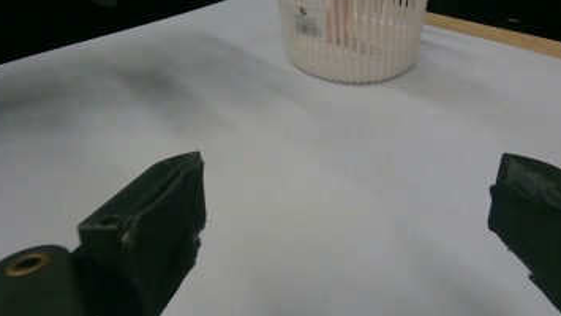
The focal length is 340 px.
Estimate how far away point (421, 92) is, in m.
0.322
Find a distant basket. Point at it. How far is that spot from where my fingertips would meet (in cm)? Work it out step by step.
Where the fingertips would meet: pixel (339, 171), depth ≈ 11.2 cm
Distant basket: pixel (357, 29), depth ≈ 30.3 cm
Ahead = object depth - fingertip depth = 30.3 - 11.2 = 19.1 cm
Right of the fingertips ≈ 3.1 cm
Down from the fingertips ≈ -11.4 cm
Distance = sqrt(ahead^2 + right^2 + down^2) = sqrt(19.1^2 + 3.1^2 + (-11.4)^2) = 22.5 cm
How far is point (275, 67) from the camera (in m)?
0.383
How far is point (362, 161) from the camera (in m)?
0.253
